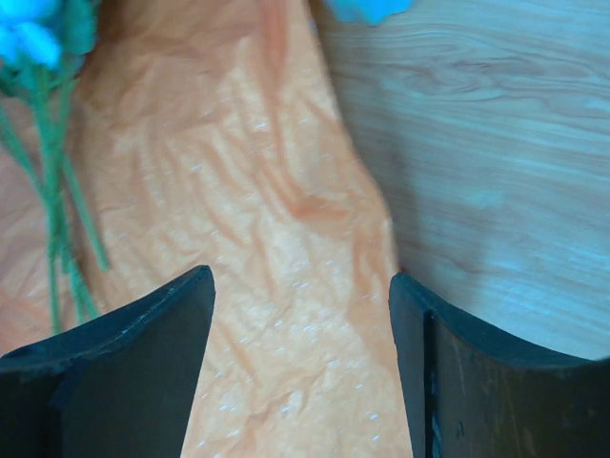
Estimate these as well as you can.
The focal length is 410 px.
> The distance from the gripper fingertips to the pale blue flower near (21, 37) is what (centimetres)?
Roughly 30.4 centimetres.
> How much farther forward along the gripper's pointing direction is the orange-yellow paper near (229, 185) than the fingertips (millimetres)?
144 millimetres.
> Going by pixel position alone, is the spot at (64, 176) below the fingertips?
No.
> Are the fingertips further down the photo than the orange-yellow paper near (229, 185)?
Yes.
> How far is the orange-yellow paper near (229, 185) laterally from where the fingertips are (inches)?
From here, 2.4 inches to the left.
